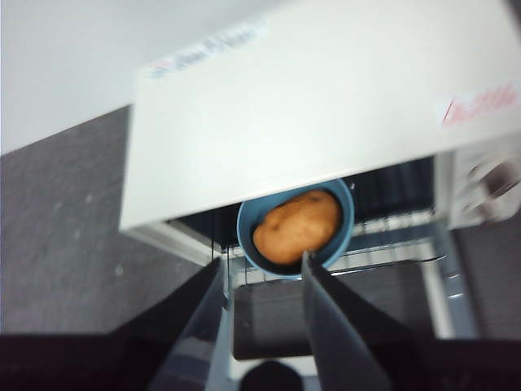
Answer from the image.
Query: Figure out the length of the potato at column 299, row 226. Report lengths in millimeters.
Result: About 91 mm.
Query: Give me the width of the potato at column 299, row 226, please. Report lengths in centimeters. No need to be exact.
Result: About 5 cm.
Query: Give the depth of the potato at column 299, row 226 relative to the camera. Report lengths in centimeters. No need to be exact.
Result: About 35 cm.
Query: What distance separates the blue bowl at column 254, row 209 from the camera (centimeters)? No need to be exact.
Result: About 38 cm.
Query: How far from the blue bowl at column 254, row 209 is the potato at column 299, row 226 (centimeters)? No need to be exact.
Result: About 6 cm.
